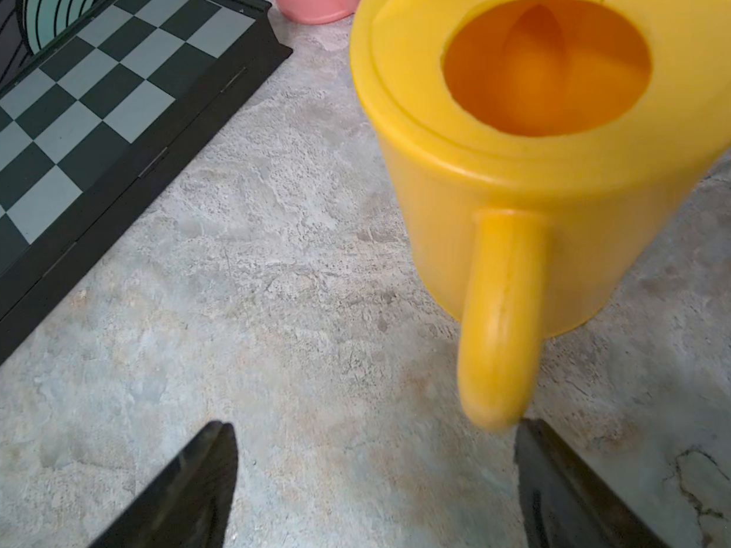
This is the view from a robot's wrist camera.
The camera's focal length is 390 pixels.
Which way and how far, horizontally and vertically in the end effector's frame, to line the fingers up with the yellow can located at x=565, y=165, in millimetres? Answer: 38 right, 61 up
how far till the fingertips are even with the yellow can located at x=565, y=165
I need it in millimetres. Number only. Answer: 11
